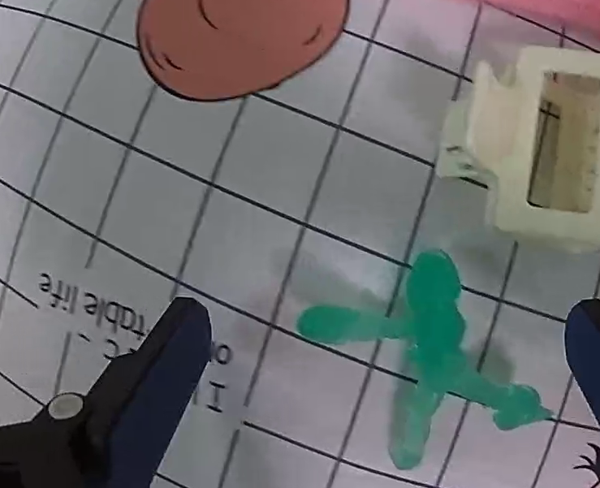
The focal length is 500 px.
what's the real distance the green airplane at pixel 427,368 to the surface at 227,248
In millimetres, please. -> 65
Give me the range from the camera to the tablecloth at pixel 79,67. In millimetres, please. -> 152
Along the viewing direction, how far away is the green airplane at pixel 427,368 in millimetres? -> 134
